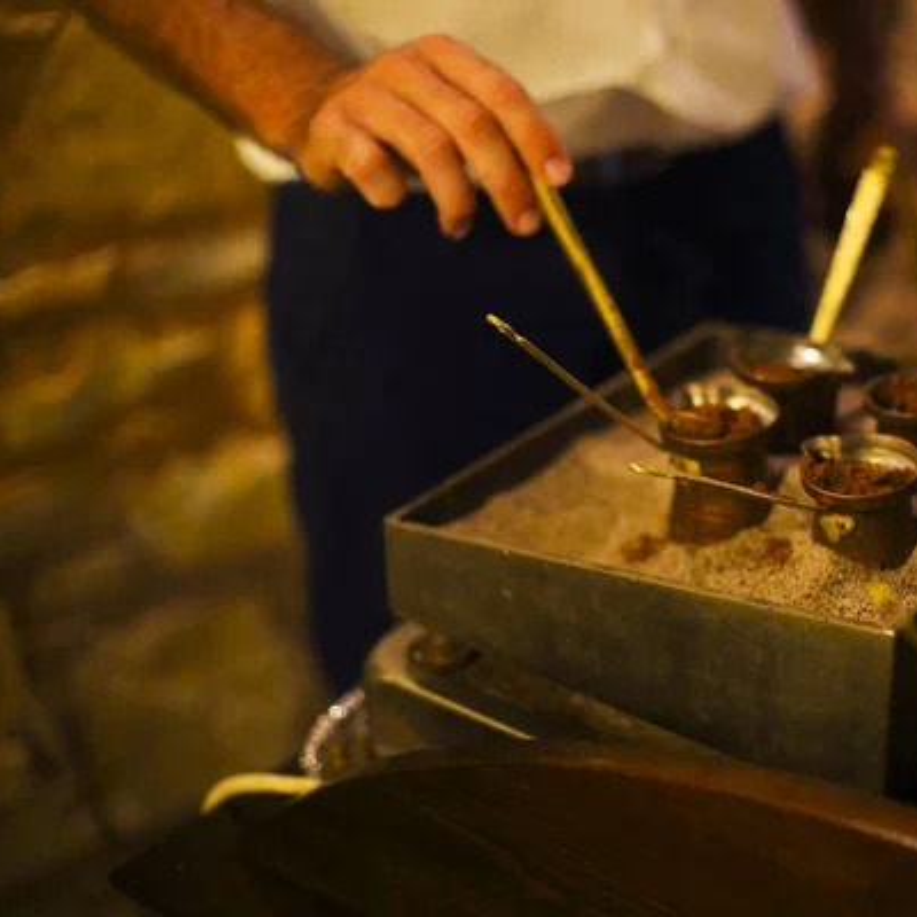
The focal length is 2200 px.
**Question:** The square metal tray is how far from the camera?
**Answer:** 1.08 meters

